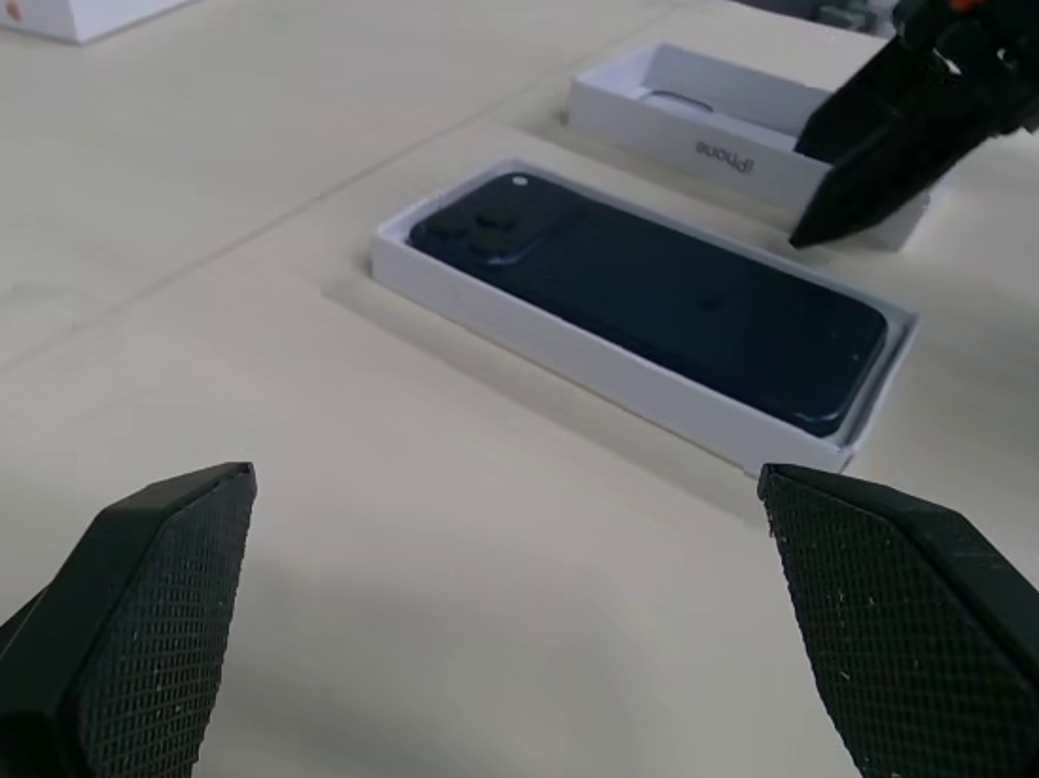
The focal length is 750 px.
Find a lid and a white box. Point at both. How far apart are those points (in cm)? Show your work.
Lid: pixel (691, 127), depth ≈ 36.5 cm
White box: pixel (585, 351), depth ≈ 24.0 cm
Offset across the image ≈ 14.4 cm
Depth offset = 36.5 − 24.0 = 12.5 cm
Straight-line distance = √(offset across the image² + depth offset²) = √(14.4² + 12.5²) = 19.1 cm
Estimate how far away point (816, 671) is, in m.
0.088
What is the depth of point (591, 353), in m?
0.240
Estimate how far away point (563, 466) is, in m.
0.226
